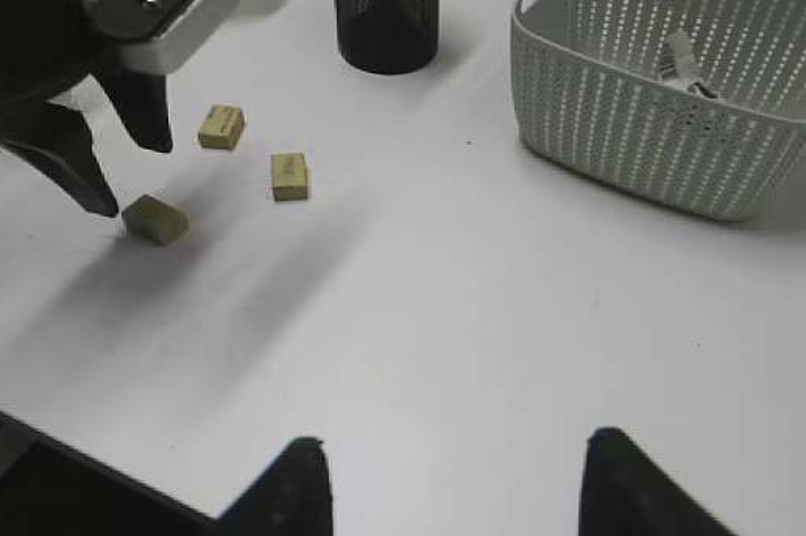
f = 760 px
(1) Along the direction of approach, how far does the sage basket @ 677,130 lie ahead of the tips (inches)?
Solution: About 13.7in along the axis.
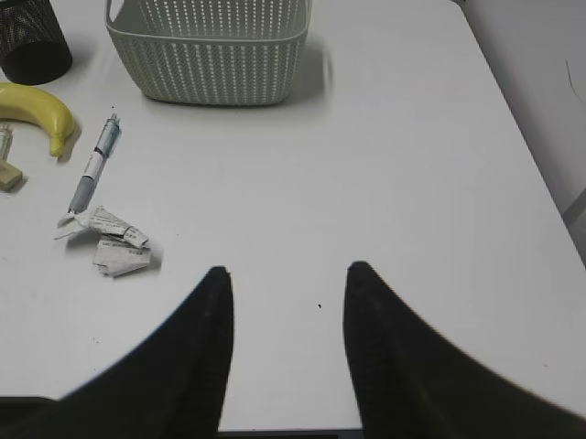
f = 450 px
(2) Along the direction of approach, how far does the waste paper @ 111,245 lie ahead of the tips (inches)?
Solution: About 9.0in along the axis.
